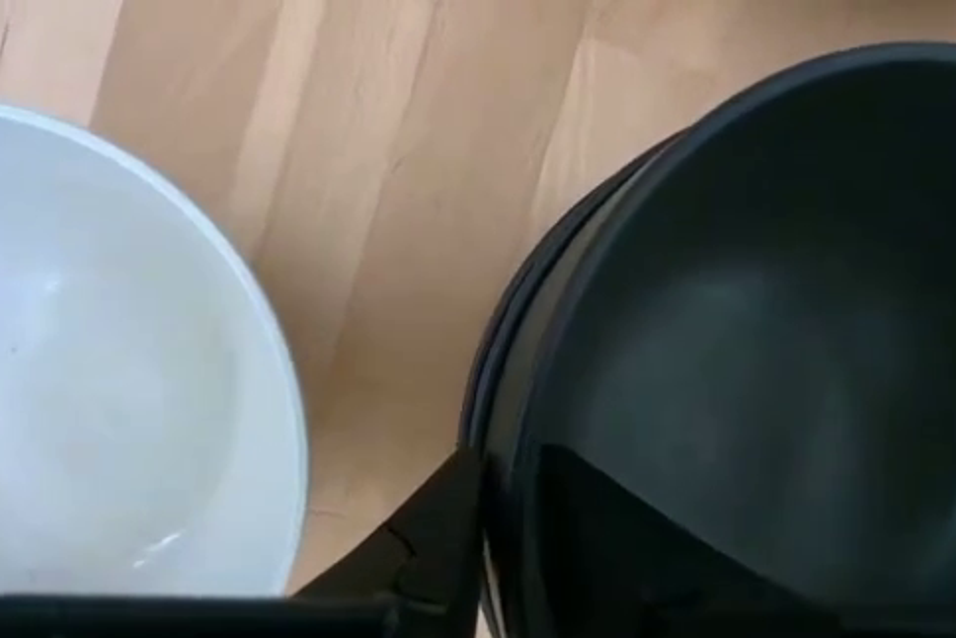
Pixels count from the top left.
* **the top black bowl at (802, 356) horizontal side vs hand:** right
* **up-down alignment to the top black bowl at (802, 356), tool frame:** up 6 millimetres
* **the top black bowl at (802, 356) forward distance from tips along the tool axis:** 45 millimetres
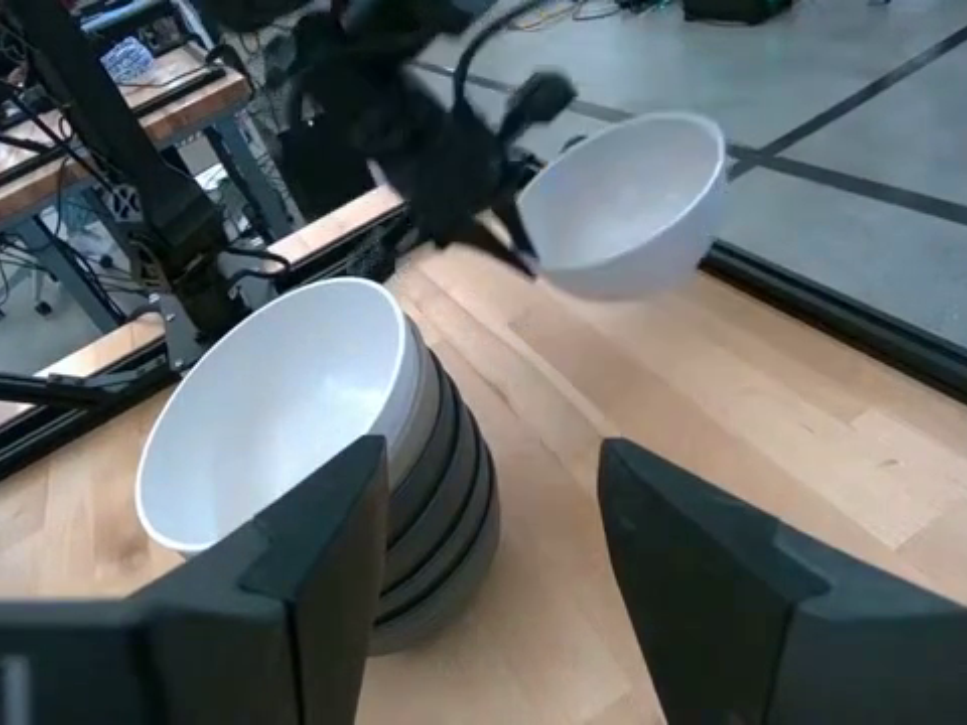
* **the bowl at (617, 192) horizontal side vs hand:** right
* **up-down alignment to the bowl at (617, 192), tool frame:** up 4 millimetres
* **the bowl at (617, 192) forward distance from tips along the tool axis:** 390 millimetres
